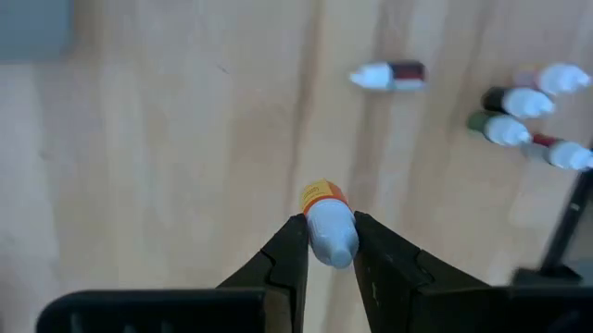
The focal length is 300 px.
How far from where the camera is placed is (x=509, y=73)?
215 mm

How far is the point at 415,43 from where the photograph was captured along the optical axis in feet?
0.681

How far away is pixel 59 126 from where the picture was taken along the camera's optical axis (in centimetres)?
22.1

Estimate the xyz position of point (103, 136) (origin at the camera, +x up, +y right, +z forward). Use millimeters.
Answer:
(25, -147, 224)

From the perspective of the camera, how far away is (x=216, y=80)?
0.213 meters

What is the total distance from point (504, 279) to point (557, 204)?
0.265 ft

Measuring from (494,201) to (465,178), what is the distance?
3.5 cm

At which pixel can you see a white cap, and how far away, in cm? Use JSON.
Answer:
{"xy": [326, 223], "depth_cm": 9.0}

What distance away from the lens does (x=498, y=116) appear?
0.659ft

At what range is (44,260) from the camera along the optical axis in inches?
10.15

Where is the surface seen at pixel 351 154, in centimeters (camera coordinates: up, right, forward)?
(1.2, 4.1, 23.3)

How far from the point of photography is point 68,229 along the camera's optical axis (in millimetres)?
249

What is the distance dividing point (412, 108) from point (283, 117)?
0.096m

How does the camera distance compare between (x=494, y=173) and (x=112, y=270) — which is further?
(x=112, y=270)

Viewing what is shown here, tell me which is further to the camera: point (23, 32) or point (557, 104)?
point (557, 104)

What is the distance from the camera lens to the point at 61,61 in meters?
0.207

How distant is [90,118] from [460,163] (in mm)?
284

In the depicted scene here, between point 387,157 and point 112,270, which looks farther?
point 112,270
